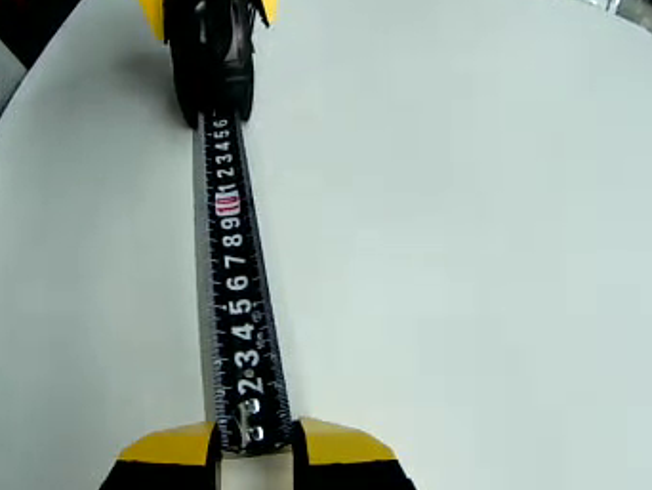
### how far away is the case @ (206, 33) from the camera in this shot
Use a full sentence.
Relative to the camera, the case @ (206, 33) sits at a depth of 17.6 cm.

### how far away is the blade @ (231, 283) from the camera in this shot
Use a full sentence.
Relative to the camera, the blade @ (231, 283) sits at a depth of 14.7 cm.

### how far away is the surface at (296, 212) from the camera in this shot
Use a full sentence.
Relative to the camera, the surface at (296, 212) sits at a depth of 18.5 cm.

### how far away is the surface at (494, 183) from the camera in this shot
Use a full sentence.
Relative to the camera, the surface at (494, 183) sits at a depth of 21.4 cm.

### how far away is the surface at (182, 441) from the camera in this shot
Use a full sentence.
Relative to the camera, the surface at (182, 441) sits at a depth of 8.6 cm.

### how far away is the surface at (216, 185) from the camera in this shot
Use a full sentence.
Relative to the camera, the surface at (216, 185) sits at a depth of 17.5 cm.

